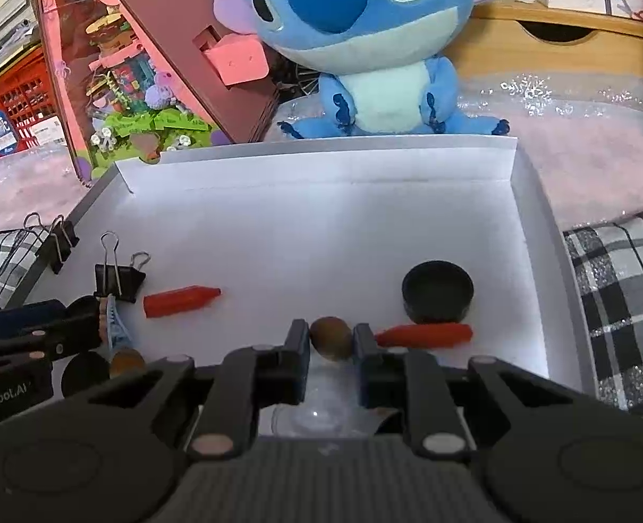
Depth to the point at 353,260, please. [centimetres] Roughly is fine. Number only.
21
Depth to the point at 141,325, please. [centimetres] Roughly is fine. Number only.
20
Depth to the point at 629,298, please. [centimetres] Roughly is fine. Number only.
15
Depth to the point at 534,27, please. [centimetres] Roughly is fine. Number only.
26
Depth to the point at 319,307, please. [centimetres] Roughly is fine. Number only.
19
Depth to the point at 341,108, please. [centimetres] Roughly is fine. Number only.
25
